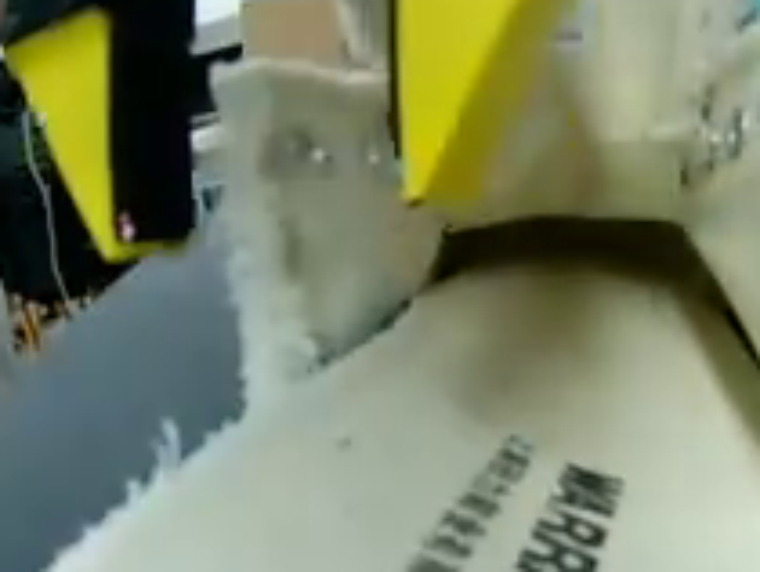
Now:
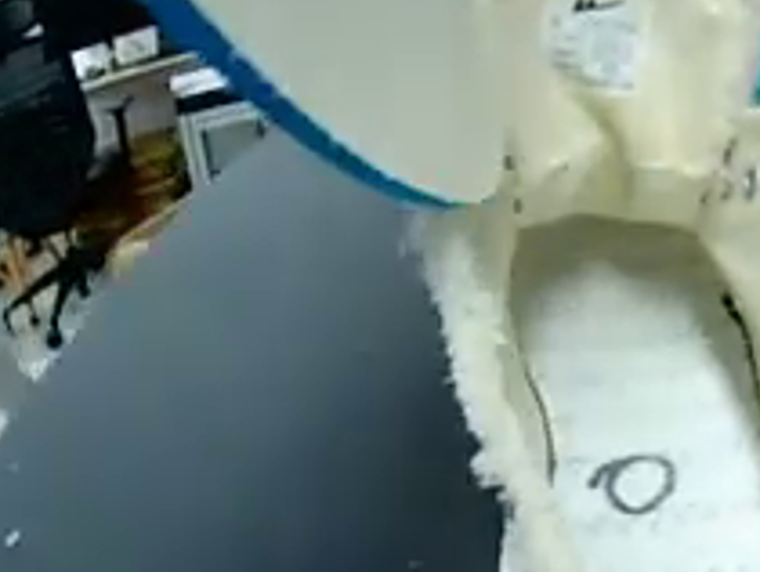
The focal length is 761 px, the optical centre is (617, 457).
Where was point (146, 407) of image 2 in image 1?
[43, 472]
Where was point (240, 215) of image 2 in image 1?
[198, 262]
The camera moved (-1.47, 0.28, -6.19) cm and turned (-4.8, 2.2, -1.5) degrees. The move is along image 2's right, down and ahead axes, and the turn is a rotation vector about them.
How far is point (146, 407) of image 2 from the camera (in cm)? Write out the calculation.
In image 1: (43, 472)
Lens distortion: too large to triangulate
Estimated depth ≈ 25.2 cm
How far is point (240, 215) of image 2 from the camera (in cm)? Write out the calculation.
In image 1: (198, 262)
Lens distortion: too large to triangulate
Estimated depth ≈ 42.8 cm
